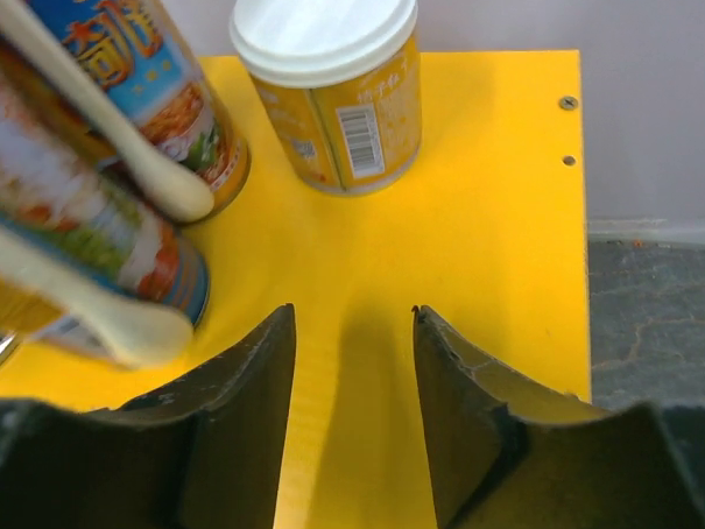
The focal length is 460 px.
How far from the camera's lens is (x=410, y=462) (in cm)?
15.2

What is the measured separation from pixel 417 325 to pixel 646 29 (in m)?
0.322

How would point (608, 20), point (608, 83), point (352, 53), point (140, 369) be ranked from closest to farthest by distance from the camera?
1. point (352, 53)
2. point (140, 369)
3. point (608, 20)
4. point (608, 83)

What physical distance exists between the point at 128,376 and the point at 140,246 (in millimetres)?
69

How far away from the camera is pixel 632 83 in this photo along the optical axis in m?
0.362

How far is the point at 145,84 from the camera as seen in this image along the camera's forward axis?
0.151m

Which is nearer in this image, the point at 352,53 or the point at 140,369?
the point at 352,53

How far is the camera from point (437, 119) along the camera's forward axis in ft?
0.711

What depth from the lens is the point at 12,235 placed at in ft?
0.353

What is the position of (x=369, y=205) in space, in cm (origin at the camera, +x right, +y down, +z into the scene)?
(0.8, -2.6, 20.2)

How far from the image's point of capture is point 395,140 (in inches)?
7.20

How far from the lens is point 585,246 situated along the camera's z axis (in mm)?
176

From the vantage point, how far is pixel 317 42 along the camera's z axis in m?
0.144

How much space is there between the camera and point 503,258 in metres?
0.179

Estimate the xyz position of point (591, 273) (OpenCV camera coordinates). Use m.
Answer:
(0.280, 0.010, 0.526)

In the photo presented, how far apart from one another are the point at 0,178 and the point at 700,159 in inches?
20.89

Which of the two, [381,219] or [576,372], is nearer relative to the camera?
[576,372]

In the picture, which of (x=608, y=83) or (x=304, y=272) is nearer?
(x=304, y=272)

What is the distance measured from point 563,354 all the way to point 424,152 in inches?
4.18

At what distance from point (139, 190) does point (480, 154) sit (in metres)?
0.143

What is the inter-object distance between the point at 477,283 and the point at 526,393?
10.0cm

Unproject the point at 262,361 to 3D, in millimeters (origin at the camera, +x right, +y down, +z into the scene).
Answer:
(-19, 21, 99)

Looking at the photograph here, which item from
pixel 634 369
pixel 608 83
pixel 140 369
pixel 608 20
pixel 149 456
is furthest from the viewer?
pixel 634 369
